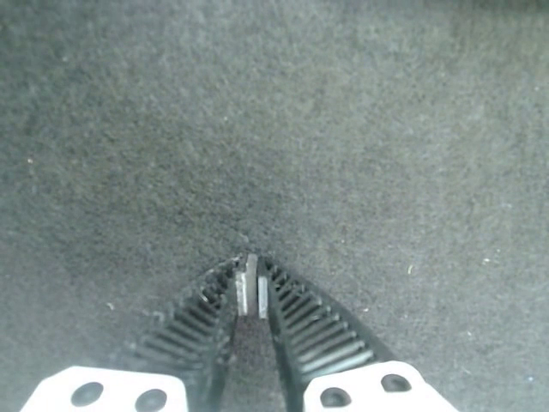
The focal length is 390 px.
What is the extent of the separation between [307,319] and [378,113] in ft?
0.200

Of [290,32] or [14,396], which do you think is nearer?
[290,32]

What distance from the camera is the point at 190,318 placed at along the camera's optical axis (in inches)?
3.62

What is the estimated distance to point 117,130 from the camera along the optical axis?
11.5 centimetres

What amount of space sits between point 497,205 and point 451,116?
3.1 centimetres

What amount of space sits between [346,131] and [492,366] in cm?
9.5

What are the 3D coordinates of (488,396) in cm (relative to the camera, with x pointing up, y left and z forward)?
(-6.9, -7.7, 13.7)

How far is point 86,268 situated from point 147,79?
64 millimetres

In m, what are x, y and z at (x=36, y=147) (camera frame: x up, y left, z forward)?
(0.016, 0.070, 0.117)

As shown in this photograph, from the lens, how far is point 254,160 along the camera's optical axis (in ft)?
0.383

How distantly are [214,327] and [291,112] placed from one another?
0.203ft

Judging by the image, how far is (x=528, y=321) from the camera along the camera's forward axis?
0.128 metres

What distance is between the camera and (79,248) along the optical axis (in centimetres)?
12.5

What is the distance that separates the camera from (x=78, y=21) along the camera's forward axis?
4.18 inches

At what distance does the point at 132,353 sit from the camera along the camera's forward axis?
7.9 cm

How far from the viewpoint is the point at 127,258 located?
4.93 inches

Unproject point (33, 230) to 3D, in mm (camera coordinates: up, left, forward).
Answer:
(-10, 75, 124)

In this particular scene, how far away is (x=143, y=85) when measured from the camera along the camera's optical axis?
0.111 meters

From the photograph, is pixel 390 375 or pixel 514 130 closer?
pixel 390 375

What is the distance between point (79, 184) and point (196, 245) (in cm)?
4.0

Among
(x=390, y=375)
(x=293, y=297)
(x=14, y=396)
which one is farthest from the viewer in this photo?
(x=14, y=396)

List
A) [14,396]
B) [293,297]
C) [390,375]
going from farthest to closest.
[14,396] > [293,297] > [390,375]

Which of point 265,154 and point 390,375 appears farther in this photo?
point 265,154
